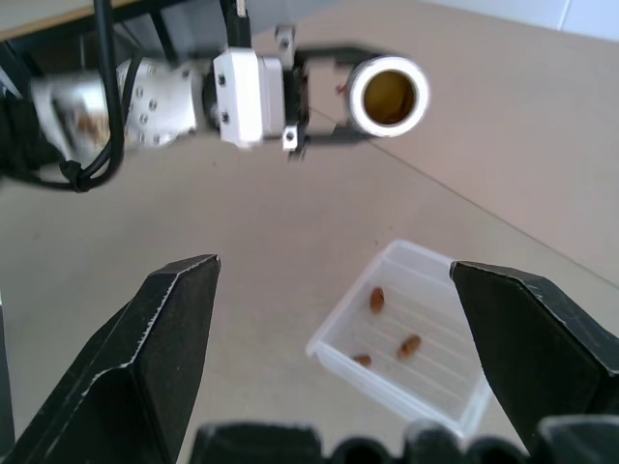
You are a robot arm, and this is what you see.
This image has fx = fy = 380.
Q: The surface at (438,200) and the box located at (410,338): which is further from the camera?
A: the surface at (438,200)
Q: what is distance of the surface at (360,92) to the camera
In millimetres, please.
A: around 209 mm
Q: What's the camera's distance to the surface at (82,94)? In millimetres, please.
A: around 236 mm
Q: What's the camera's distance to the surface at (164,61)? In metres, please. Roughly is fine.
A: around 0.24 m
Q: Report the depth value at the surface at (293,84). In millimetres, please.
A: around 228 mm
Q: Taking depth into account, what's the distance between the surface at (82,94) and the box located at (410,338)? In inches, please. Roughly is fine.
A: around 11 in
